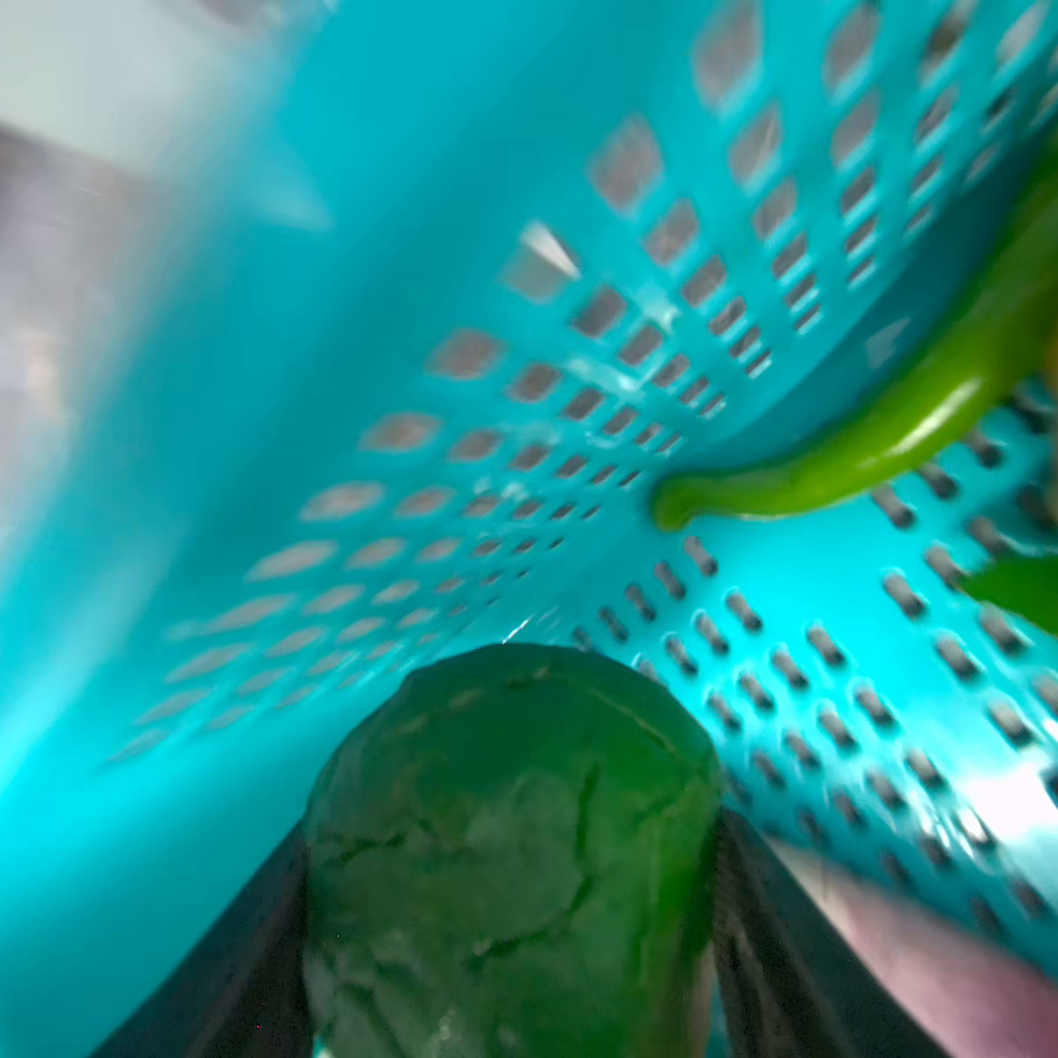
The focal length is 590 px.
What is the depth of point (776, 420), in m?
0.12
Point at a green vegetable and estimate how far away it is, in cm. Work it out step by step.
Position in the image: (509, 825)
Opposite edges: (305, 850), (716, 850)
Span in pixels = 716 - 305 = 411 px
Actual span ~ 5.4 cm
Distance from the camera = focal length * actual span / span in pixels = 590 * 5.4 / 411 = 7.8 cm
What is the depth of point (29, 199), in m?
0.21
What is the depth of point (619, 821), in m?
0.07
